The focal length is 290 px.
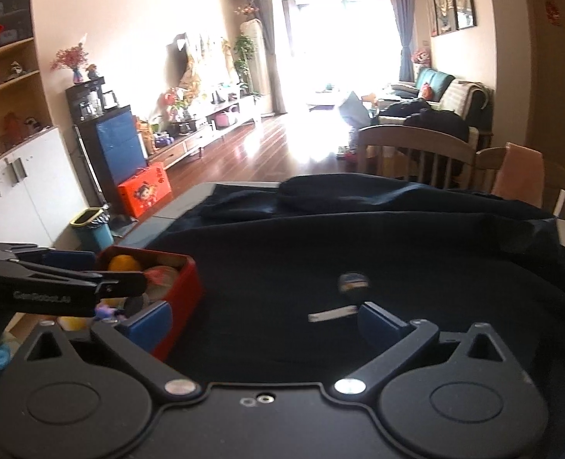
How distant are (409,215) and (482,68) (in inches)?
83.25

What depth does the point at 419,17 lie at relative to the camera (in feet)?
10.109

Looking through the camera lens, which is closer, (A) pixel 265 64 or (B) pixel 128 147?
(B) pixel 128 147

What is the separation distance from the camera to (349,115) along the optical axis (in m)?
2.312

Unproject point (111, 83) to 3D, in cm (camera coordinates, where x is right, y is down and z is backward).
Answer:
(-157.5, -138.6, -210.2)

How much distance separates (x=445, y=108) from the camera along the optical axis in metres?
1.942

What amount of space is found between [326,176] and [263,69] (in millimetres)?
4358

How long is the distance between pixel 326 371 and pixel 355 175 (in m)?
0.387

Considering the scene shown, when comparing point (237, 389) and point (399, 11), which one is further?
point (399, 11)

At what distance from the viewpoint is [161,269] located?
0.381m

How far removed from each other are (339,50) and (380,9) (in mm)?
1022

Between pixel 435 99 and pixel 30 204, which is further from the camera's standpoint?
pixel 435 99

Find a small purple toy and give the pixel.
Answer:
[108,313]

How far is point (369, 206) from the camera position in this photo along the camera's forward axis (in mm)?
477

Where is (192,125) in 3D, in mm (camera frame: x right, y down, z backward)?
(-1009, -1185, -3025)

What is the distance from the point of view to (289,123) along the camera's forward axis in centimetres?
421.9

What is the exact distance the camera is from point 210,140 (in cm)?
332.8

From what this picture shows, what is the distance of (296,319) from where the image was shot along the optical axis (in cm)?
35.1
